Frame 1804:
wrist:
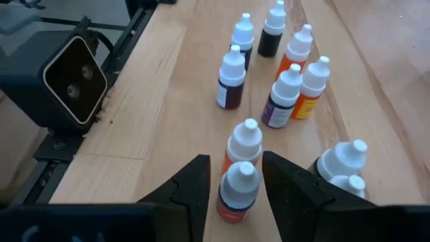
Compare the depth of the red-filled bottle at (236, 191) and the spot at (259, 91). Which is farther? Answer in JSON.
{"answer": "spot at (259, 91)"}
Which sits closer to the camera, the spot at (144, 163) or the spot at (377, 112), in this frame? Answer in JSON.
{"answer": "spot at (144, 163)"}
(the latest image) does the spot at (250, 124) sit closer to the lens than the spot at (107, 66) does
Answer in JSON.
{"answer": true}
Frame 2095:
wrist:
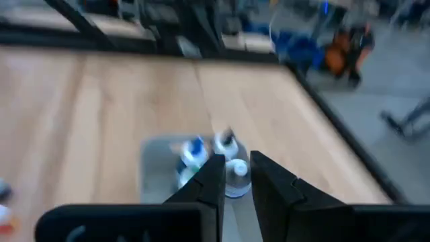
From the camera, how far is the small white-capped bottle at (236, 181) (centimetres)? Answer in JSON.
{"answer_cm": 10.6}
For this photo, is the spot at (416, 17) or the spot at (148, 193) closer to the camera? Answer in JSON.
{"answer": "spot at (148, 193)"}
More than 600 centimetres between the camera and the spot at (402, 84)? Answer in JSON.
{"answer": false}
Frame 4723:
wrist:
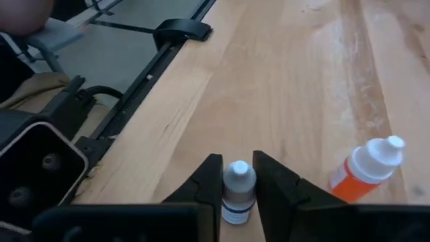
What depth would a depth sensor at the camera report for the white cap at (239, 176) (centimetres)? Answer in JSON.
{"answer_cm": 8.7}
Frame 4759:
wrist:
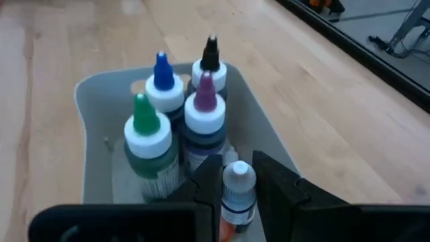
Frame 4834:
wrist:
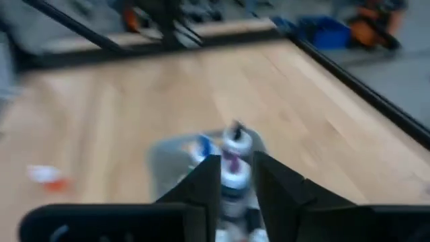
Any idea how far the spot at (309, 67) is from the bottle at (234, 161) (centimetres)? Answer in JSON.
{"answer_cm": 44.0}
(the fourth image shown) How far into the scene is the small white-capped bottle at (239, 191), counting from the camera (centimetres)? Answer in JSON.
{"answer_cm": 9.1}
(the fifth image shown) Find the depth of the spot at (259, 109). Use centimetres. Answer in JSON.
{"answer_cm": 42.7}
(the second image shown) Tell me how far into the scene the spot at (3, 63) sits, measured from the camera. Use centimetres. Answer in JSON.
{"answer_cm": 39.7}
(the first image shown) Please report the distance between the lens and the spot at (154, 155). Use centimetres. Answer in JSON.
{"answer_cm": 14.1}
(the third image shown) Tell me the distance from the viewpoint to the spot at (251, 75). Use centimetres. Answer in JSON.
{"answer_cm": 19.2}
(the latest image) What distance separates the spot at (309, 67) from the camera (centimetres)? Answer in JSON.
{"answer_cm": 54.2}
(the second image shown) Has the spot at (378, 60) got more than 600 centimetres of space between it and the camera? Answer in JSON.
{"answer": false}
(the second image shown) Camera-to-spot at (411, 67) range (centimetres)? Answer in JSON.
{"answer_cm": 346.4}
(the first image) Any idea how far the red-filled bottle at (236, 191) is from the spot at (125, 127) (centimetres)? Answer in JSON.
{"answer_cm": 9.7}
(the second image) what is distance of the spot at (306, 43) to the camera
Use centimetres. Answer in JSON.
{"answer_cm": 261.4}
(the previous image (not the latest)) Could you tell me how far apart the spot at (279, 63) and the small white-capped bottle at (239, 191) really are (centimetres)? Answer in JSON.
{"answer_cm": 30.8}
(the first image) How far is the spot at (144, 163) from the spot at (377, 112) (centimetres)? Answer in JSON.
{"answer_cm": 18.3}
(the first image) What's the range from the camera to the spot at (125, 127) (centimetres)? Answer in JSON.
{"answer_cm": 15.3}
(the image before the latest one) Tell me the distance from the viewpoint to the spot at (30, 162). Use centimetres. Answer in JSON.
{"answer_cm": 20.8}
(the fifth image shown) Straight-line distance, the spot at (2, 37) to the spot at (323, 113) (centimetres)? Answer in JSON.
{"answer_cm": 68.7}
